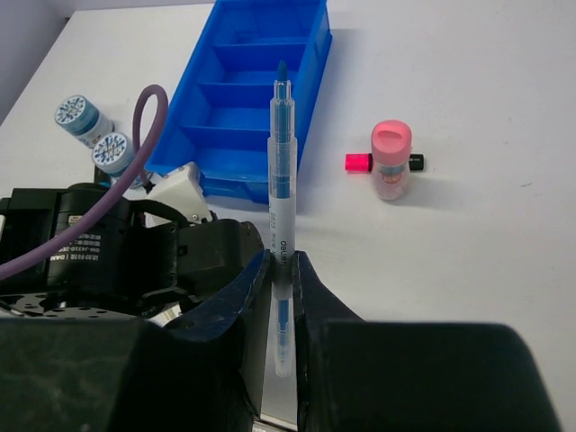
farther-by pixel (177, 103) vs pixel (251, 331) = 17.8 in.
farther-by pixel (38, 63) vs pixel (91, 144) = 8.3 in.
farther-by pixel (544, 238) vs pixel (84, 265) = 8.1 in.
distance from camera to pixel (403, 49) = 22.4 in.
real distance pixel (251, 331) to pixel (38, 63) = 41.6 in.
